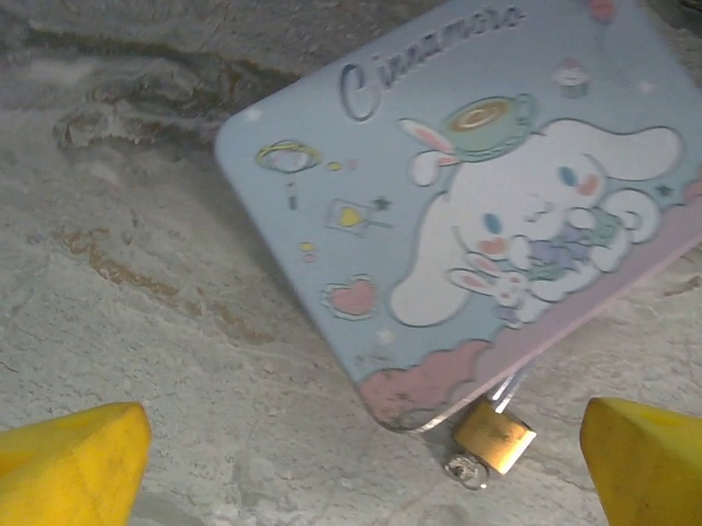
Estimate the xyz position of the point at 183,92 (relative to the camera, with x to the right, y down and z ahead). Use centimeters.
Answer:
(-9.5, -9.4, 23.5)

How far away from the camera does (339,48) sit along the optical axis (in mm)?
244

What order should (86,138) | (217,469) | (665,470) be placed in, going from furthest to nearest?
(86,138), (217,469), (665,470)

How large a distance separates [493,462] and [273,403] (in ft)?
0.35

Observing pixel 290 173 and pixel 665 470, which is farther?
pixel 290 173

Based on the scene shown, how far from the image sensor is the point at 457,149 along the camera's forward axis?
158 mm

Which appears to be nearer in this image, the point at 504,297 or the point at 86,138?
the point at 504,297

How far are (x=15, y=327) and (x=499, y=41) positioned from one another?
0.26 meters

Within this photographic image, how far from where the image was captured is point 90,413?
8.4cm

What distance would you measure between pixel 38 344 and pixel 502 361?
21.7cm

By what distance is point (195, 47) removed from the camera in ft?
0.79

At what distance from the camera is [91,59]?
236mm

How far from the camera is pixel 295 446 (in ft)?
0.69

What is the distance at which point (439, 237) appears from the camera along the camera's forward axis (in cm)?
15.2

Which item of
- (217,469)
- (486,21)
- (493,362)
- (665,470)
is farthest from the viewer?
(217,469)

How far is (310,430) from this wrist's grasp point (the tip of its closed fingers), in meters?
0.13

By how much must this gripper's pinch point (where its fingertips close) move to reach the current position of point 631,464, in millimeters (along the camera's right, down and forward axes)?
(49, 1, -16)

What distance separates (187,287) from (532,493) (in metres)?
0.20

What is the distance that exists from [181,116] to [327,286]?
150mm

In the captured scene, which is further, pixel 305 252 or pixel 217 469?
pixel 217 469

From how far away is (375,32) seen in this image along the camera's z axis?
24.7cm

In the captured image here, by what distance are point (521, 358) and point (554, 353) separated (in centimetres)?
8.9

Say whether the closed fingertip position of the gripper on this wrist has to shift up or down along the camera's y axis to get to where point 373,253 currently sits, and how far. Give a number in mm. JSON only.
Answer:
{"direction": "up", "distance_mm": 39}

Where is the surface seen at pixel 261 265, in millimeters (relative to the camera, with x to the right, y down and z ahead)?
(-49, 1, 222)

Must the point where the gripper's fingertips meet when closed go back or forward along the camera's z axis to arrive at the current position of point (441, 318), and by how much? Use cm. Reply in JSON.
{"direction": "forward", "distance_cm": 5.5}

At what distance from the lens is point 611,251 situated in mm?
154

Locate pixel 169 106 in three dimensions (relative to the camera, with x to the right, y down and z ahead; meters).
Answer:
(-0.102, -0.086, 0.234)
